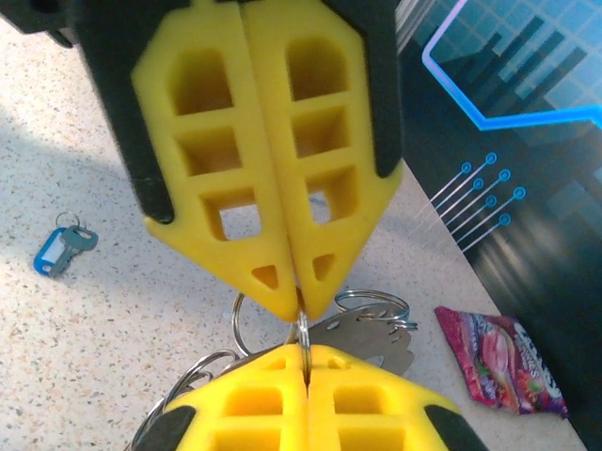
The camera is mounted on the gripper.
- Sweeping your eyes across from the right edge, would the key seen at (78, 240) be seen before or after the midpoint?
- After
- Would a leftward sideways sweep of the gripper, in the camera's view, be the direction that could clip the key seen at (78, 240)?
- Yes
